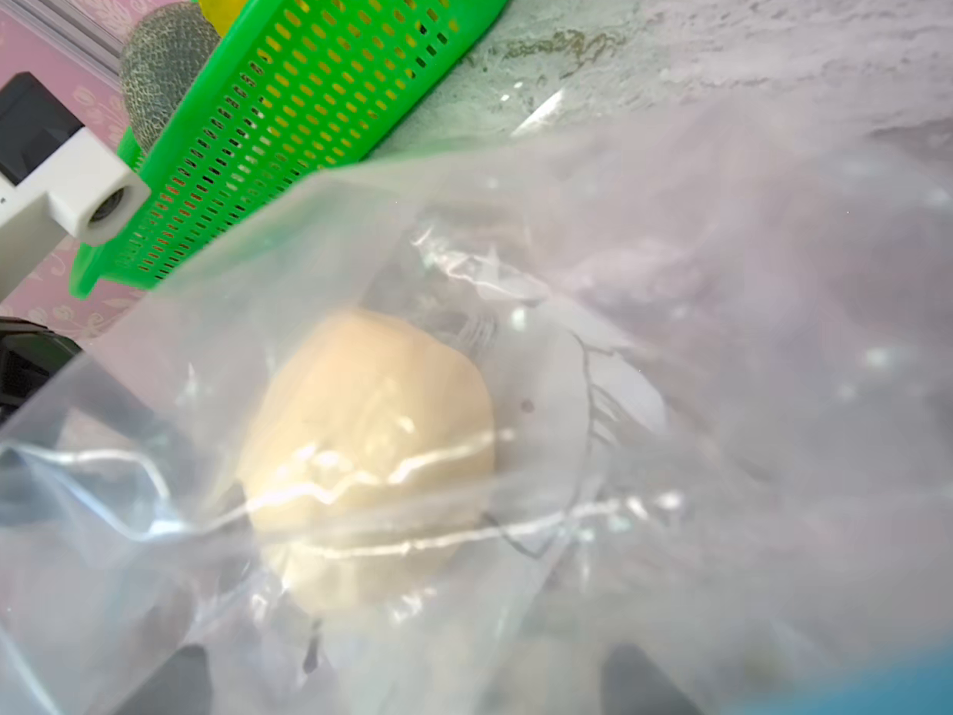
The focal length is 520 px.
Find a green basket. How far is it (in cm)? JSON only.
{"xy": [371, 7], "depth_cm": 23.6}
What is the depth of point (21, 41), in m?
0.625
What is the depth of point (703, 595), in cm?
11.6
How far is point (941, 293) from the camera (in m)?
0.105
